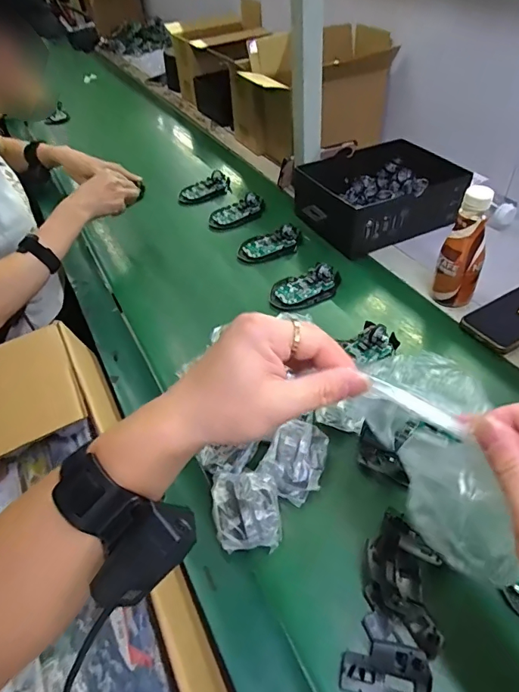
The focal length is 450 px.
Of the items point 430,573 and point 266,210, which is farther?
point 266,210

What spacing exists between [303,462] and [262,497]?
0.179ft

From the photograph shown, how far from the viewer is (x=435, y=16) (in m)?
0.784

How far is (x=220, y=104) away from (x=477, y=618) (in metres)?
1.214

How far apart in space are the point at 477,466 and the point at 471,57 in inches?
30.73

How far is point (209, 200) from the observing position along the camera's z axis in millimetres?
915

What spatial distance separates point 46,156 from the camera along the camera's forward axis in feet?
3.108

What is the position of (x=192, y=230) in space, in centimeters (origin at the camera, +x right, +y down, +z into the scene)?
(-12.8, -22.0, 86.6)

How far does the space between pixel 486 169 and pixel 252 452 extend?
0.713 metres

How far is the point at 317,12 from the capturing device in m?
0.682

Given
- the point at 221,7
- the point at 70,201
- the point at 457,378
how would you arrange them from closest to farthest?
the point at 457,378 < the point at 70,201 < the point at 221,7

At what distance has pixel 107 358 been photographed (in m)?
0.632

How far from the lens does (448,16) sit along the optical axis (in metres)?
0.770

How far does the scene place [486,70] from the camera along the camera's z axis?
767 millimetres

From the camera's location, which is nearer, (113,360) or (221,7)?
(113,360)

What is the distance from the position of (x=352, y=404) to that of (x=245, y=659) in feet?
0.896

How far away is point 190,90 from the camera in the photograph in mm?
1273

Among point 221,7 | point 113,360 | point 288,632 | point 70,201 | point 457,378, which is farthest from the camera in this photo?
point 221,7

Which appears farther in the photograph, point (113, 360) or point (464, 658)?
point (113, 360)

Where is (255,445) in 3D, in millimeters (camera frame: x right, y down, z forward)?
(-4, 106, 483)

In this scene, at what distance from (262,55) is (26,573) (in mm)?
982

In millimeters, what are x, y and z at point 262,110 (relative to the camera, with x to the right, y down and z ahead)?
(6, -497, 958)

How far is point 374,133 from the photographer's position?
1.033 meters
